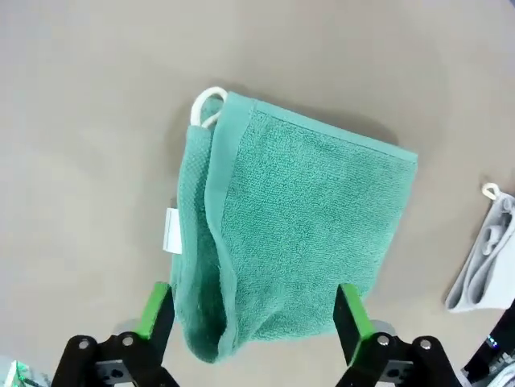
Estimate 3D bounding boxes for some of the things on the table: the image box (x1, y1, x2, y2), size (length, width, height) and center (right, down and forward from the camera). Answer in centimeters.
1. teal towel: [171, 93, 417, 363]; [17.3, 16.8, 6.8]; [2.5, 3.8, 19.8] cm

